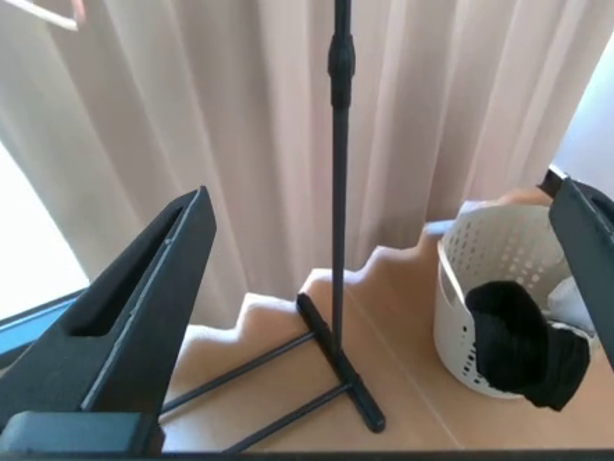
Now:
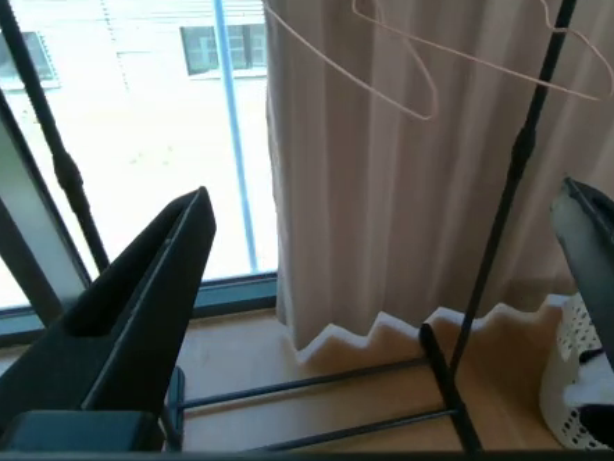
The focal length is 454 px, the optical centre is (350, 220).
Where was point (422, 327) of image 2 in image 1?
[299, 298]
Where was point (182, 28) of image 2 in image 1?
out of view
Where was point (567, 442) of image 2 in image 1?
[470, 383]
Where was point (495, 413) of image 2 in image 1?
[394, 371]
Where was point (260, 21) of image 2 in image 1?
out of view
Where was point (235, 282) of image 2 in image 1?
[51, 307]
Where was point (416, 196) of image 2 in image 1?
[239, 152]
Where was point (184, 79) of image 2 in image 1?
out of view
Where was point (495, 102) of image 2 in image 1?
[305, 7]
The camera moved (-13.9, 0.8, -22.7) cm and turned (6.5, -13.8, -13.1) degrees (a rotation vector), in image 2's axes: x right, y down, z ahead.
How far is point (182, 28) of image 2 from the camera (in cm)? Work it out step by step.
Same point in image 1: out of view, so can't triangulate
Estimated depth ≈ 98.6 cm
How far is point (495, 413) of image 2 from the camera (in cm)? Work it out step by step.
Same point in image 1: (394, 371)
Lens distortion: small
With the camera's turn undone = (394, 371) rotated by (-6.5, 13.8, 13.1) degrees = (467, 459)
Shift in y = 459 - 413 = 46 px
Pixels from centre = 459 - 220 = 239 px
Depth = (focal length * move down - pixels from centre * move ahead) / shift = (454 * 0.8 - 239 * (-22.7)) / 46 = (363.2 - (-5425.3)) / 46 = 5788.5 / 46 = 125.8 cm
